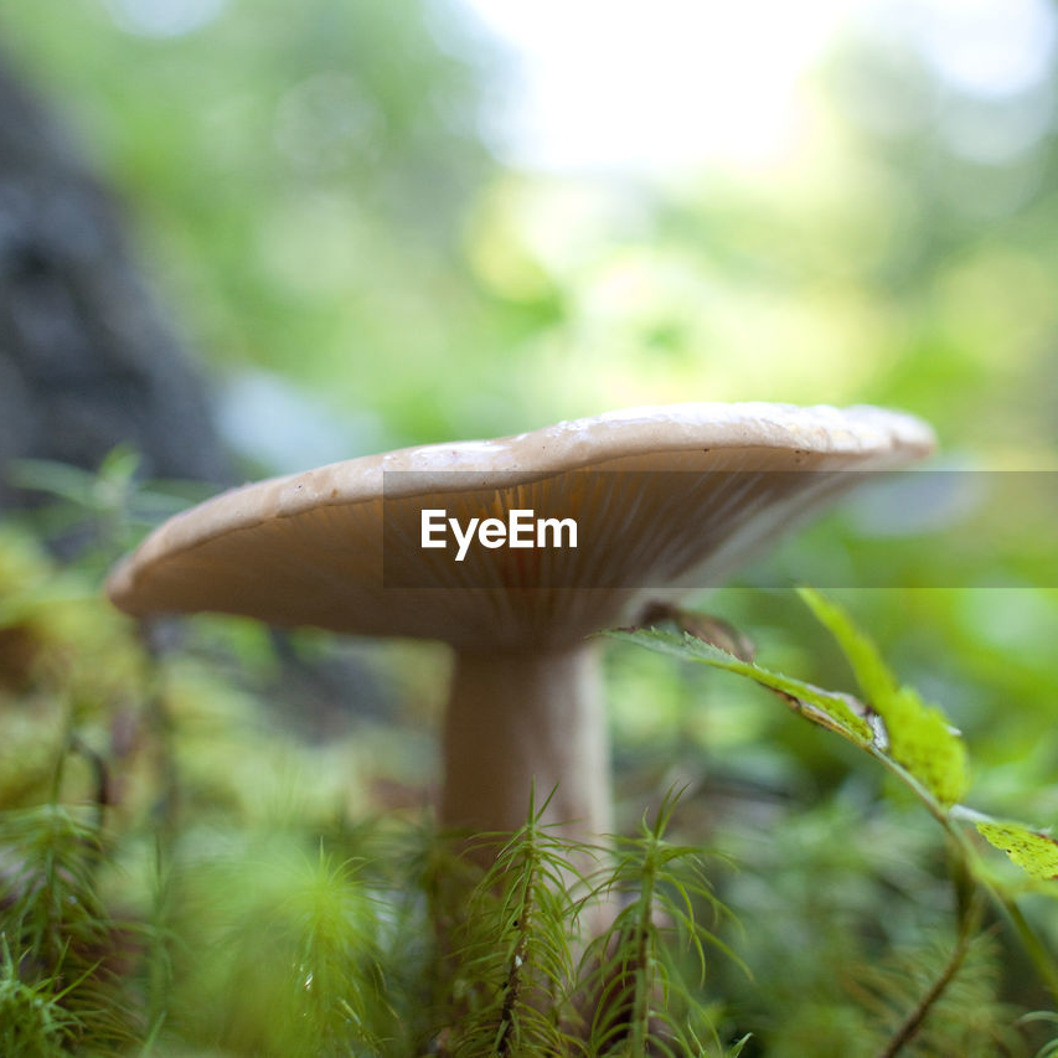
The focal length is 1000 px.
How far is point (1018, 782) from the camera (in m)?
0.138
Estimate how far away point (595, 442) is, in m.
0.091
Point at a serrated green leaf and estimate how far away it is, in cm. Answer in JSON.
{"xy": [778, 682], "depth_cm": 9.0}
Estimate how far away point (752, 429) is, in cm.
9.4
